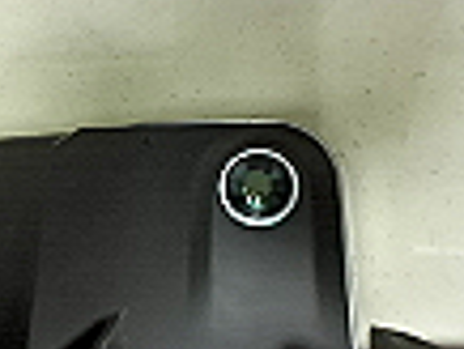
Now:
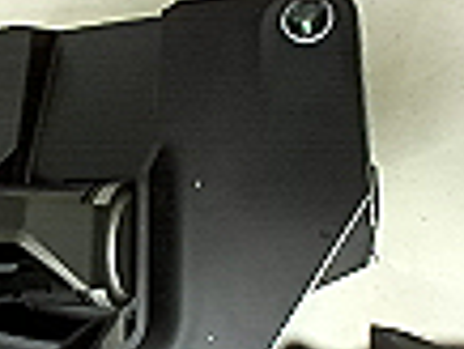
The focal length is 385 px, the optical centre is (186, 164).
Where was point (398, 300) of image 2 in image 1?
out of view
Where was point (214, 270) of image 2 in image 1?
out of view
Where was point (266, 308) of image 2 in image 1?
out of view
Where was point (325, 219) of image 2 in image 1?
out of view
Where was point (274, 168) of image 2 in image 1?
out of view
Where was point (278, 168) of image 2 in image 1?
out of view
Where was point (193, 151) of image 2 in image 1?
out of view
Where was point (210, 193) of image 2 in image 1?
out of view
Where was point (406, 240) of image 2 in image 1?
out of view
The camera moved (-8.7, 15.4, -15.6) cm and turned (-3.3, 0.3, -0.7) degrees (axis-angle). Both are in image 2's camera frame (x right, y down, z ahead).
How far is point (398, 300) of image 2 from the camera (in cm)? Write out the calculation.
In image 1: out of view, so can't triangulate
Depth by eye ≈ 59.0 cm
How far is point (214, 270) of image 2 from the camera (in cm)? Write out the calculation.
In image 1: out of view, so can't triangulate
Depth by eye ≈ 39.2 cm
